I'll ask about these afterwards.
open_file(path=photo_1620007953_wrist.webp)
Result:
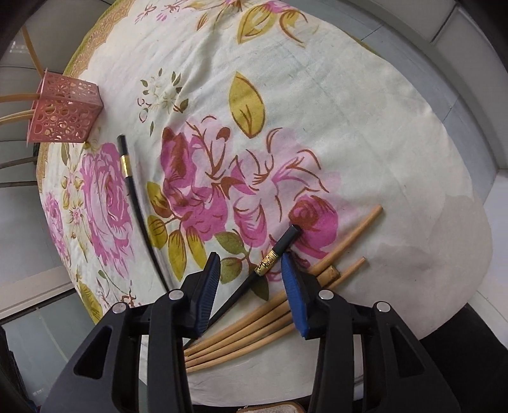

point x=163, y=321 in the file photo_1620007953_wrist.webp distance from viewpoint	6.0 centimetres
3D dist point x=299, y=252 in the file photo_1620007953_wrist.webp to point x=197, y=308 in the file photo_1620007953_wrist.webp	7.2 centimetres
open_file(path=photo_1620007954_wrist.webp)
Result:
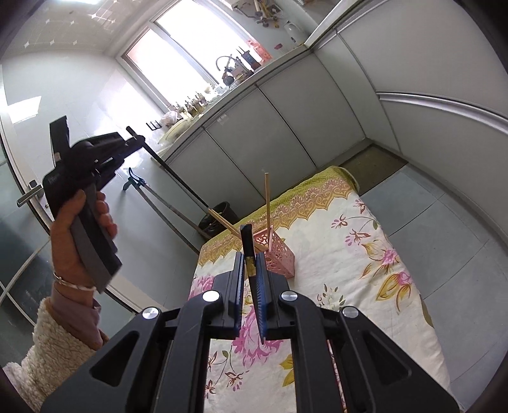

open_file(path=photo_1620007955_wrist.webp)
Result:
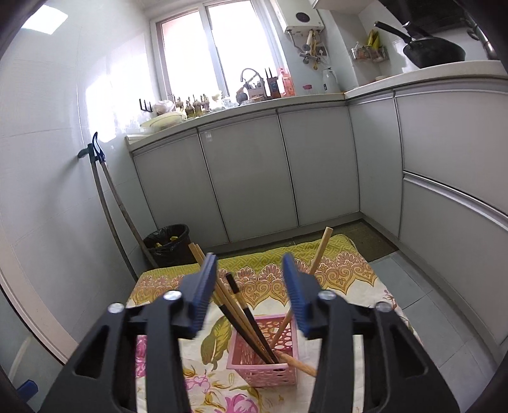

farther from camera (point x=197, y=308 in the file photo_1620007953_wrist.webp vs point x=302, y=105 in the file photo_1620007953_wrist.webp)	Point x=302, y=105 in the file photo_1620007953_wrist.webp
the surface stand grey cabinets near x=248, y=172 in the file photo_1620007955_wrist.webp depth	96.7 centimetres
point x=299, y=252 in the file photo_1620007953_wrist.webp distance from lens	12.0 centimetres
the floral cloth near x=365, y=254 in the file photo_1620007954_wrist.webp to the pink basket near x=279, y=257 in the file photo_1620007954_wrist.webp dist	17.2 centimetres
